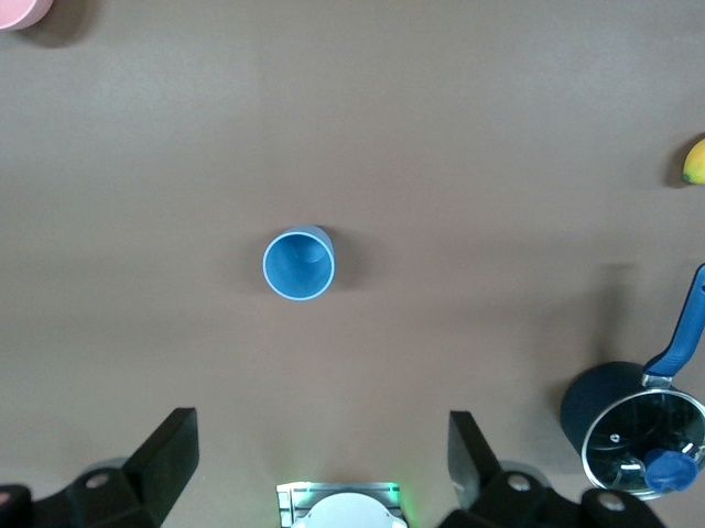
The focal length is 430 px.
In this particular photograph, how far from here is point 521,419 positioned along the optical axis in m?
0.65

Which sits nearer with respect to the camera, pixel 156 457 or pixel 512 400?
pixel 156 457

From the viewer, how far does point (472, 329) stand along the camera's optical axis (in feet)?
1.98

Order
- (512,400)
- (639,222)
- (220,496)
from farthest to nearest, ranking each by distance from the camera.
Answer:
(220,496)
(512,400)
(639,222)

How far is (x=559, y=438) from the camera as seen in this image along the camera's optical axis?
2.147 feet

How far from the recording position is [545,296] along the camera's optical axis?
58.8cm

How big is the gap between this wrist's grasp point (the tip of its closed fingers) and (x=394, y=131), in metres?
0.43

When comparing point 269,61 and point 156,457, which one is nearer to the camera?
point 156,457

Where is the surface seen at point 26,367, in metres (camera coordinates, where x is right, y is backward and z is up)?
(-0.488, -0.628, -0.152)

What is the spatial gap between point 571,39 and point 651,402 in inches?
18.41

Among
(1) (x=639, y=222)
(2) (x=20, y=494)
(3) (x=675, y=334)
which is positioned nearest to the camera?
(2) (x=20, y=494)

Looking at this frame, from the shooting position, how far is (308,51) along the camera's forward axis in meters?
0.50

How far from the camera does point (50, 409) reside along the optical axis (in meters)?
0.65

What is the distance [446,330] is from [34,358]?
60.5 cm

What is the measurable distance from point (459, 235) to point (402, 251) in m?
0.08

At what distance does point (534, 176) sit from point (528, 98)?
9.5 cm

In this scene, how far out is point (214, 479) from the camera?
0.68 m

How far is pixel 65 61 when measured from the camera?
0.51 metres

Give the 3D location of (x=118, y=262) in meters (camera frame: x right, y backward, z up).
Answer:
(-0.324, -0.580, 0.005)

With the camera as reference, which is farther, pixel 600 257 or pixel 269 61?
pixel 600 257

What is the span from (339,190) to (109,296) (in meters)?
0.36

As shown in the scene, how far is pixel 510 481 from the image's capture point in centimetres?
10.5

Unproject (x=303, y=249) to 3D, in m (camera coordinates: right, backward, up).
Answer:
(-0.069, -0.569, 0.022)

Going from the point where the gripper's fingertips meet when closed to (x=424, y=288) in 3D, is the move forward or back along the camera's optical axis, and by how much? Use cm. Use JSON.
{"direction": "forward", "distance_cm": 42.2}

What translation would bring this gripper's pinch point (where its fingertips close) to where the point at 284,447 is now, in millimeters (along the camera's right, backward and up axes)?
(-99, -500, -224)

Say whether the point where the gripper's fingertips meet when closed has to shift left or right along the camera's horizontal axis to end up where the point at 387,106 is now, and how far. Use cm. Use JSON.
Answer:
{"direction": "right", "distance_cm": 5.0}

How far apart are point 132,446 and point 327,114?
0.58 metres
